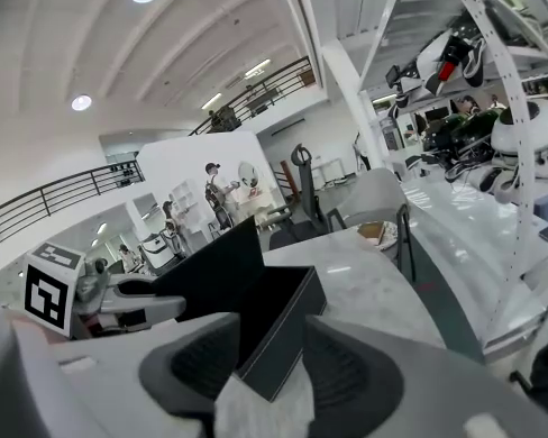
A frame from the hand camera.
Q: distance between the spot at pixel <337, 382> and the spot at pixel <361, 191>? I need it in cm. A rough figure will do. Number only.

125

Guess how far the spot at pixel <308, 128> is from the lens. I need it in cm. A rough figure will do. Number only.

502

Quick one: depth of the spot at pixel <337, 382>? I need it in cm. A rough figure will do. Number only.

6

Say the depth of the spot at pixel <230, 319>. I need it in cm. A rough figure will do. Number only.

9

